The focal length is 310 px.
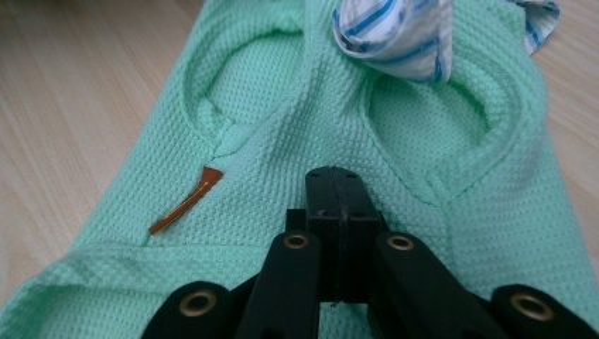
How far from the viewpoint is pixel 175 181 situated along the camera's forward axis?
0.126 metres

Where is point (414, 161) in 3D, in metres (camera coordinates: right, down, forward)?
(0.037, -0.002, 0.097)

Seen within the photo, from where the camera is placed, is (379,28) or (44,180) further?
(44,180)

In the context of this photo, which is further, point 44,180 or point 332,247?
point 44,180

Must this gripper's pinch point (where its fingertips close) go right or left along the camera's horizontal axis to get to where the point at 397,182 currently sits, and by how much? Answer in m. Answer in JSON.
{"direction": "right", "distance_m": 0.021}

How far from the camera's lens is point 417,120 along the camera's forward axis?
4.33 inches

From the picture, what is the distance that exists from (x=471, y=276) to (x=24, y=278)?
156 millimetres

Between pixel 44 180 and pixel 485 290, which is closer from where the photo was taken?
pixel 485 290

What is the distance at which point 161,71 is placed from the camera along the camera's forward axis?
0.155m

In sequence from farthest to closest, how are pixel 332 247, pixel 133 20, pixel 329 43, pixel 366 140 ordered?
pixel 133 20 > pixel 329 43 > pixel 366 140 > pixel 332 247

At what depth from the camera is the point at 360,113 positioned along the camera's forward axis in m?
0.102

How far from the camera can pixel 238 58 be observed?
0.150m

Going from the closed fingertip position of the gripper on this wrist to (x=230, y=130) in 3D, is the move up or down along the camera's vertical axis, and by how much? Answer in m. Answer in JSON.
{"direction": "up", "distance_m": 0.023}

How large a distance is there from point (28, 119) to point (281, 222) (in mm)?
147

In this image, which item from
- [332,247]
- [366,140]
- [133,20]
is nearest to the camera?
[332,247]

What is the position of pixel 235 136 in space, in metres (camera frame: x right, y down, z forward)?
(-0.027, -0.014, 0.130)

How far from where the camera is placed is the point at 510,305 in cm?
5.3

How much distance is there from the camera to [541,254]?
8.1cm

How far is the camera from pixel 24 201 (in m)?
0.132

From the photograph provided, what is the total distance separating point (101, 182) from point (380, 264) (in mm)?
123

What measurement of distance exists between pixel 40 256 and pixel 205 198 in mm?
73

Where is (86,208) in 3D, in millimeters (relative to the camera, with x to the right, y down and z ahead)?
(-88, 16, 127)

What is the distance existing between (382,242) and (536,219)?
50 millimetres

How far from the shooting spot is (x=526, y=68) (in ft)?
0.379

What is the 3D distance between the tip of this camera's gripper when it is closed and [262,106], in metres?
0.050

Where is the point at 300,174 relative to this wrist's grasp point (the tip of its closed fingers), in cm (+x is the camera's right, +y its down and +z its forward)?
(-0.8, -0.5, -1.3)
